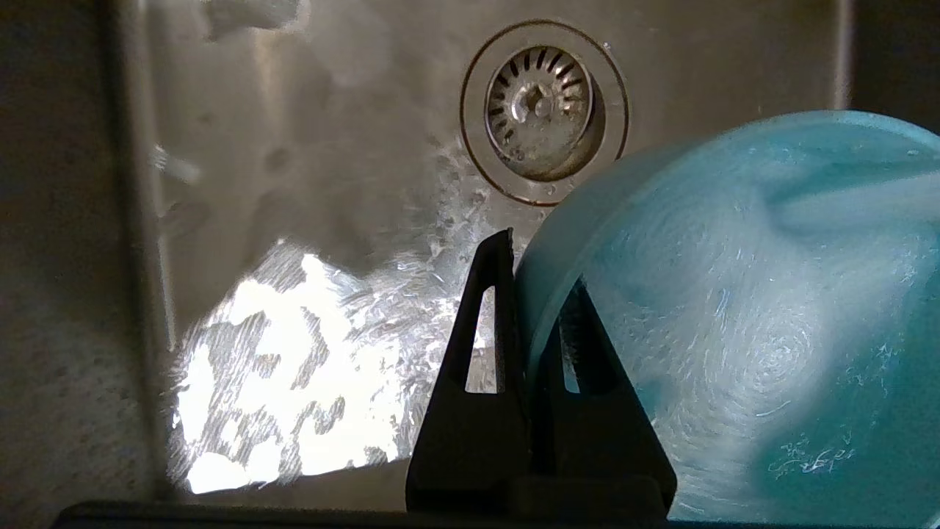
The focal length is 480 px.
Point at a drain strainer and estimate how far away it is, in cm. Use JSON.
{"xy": [543, 98], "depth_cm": 30.1}
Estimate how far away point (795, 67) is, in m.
0.341
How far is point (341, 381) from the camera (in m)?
0.292
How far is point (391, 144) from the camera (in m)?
0.282
